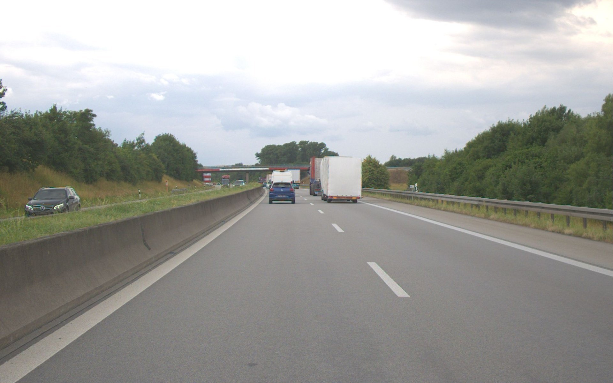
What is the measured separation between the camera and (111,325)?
11.2 meters

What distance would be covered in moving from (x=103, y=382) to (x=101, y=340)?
2177 mm

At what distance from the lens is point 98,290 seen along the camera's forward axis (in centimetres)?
1372

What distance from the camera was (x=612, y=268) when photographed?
18.6 metres

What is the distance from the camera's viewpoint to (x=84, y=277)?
13.6m

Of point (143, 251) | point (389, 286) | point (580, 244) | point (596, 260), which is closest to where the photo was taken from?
point (389, 286)

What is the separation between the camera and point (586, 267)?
18.9 meters

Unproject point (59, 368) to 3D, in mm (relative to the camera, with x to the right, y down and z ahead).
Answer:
(-1941, 1422, 8678)

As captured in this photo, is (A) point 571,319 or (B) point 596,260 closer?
(A) point 571,319

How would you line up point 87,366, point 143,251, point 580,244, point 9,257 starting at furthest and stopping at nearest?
1. point 580,244
2. point 143,251
3. point 9,257
4. point 87,366

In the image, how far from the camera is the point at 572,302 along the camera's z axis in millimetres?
13519

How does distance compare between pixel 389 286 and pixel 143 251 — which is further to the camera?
pixel 143 251

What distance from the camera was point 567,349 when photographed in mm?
9881

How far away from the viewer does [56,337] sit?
1034 cm

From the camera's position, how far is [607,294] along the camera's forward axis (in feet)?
47.9

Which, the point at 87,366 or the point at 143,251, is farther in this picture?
the point at 143,251

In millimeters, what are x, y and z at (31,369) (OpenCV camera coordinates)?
(-2148, 1420, 8603)

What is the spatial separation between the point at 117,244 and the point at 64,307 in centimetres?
445

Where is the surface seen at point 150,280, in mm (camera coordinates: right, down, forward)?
(-2287, 1365, 16214)

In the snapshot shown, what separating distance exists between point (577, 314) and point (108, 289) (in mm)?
5948

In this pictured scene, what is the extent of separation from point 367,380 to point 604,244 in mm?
18560

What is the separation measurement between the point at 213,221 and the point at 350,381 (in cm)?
2447

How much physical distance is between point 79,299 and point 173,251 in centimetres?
888
